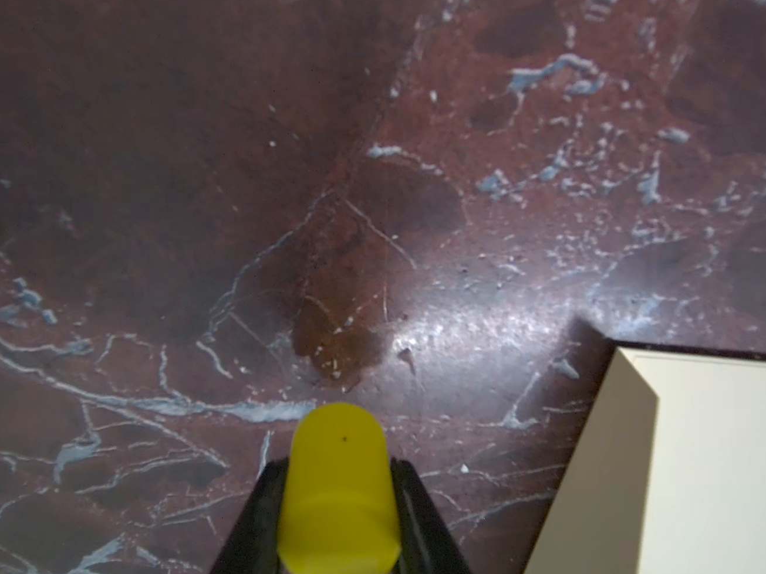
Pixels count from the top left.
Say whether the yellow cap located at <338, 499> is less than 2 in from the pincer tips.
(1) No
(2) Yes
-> 2
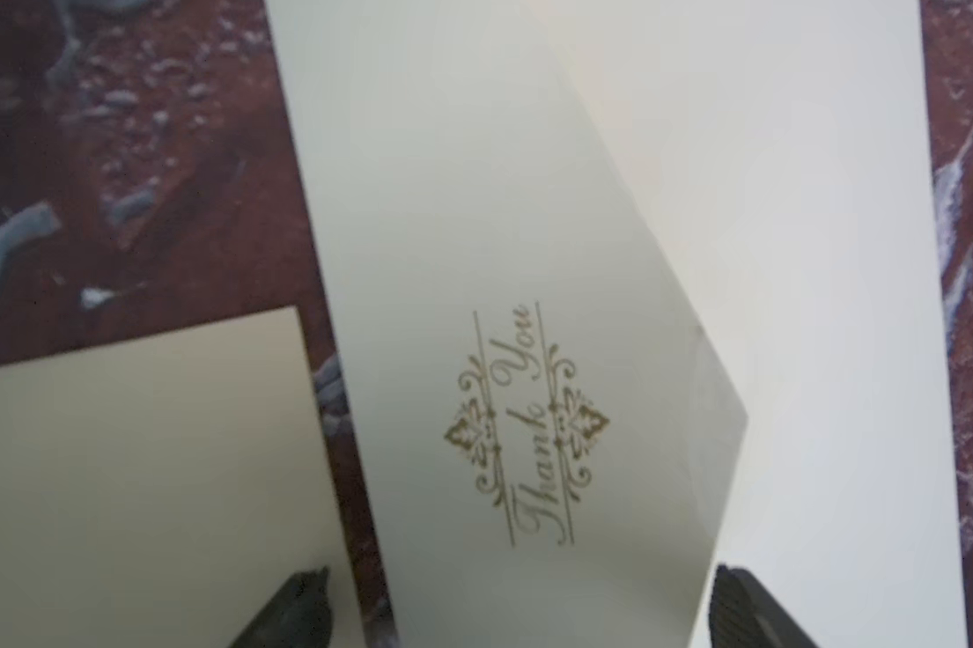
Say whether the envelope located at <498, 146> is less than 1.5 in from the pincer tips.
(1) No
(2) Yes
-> 1
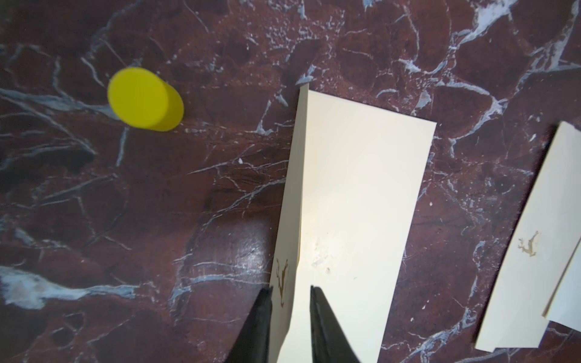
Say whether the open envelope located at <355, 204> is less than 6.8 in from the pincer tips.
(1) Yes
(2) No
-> 1
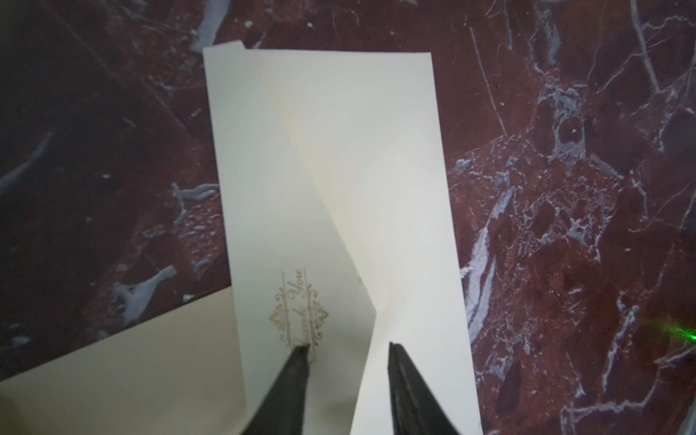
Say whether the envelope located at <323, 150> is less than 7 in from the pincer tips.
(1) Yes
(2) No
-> 1
